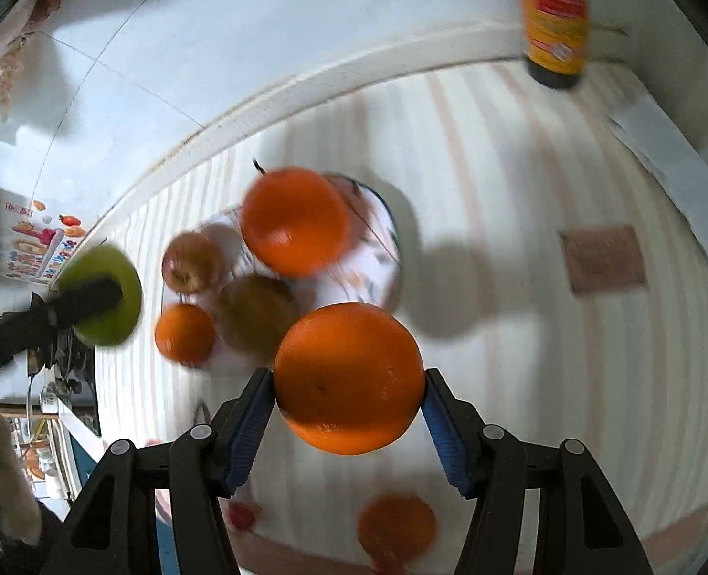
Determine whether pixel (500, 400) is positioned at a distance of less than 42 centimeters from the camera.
yes
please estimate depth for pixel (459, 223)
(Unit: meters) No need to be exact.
Roughly 0.21 meters.
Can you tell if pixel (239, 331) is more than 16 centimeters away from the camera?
yes
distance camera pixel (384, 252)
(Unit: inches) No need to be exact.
It's roughly 8 inches from the lens.
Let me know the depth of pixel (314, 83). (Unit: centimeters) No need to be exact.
Its depth is about 26 centimeters.
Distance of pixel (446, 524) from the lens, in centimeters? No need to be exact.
Around 16 centimeters.
